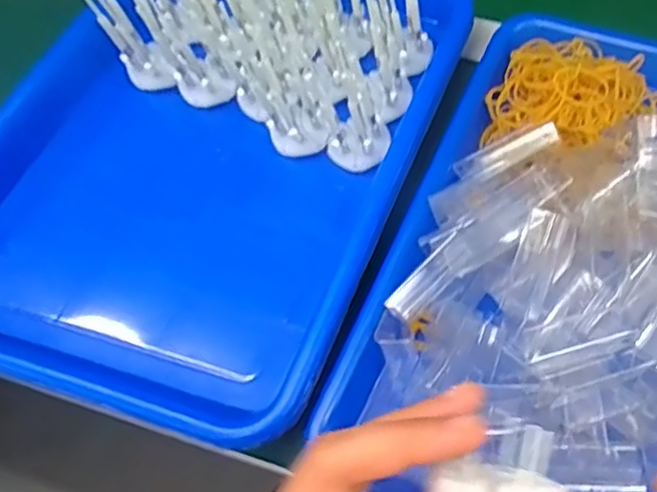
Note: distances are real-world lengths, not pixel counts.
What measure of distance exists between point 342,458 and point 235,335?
192 mm

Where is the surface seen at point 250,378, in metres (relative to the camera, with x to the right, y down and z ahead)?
(-0.037, 0.069, 0.360)

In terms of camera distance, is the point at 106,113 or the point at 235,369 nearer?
the point at 235,369

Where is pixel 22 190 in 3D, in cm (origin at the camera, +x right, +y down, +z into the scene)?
(-18.2, -3.4, 46.4)

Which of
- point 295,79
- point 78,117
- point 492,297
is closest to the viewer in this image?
point 492,297

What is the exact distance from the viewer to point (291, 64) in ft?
1.443

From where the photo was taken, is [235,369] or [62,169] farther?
[62,169]

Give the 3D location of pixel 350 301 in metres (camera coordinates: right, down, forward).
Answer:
(0.013, 0.030, 0.355)

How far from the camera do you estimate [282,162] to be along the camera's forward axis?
17.18 inches

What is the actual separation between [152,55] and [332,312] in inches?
9.24

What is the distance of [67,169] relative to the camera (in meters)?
0.460

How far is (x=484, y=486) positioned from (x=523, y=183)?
20.1 cm

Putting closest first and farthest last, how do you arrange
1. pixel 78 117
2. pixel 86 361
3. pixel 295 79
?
pixel 86 361 < pixel 295 79 < pixel 78 117

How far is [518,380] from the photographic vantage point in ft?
1.027

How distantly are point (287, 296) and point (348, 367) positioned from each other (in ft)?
0.211

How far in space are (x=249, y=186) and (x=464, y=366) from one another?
0.188m

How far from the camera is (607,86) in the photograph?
382mm

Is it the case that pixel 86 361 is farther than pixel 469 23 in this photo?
No

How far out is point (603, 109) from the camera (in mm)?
374

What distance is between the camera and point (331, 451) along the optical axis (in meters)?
0.200

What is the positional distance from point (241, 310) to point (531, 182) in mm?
179

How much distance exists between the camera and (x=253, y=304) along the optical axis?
1.285 ft

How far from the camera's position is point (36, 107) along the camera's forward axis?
18.39 inches
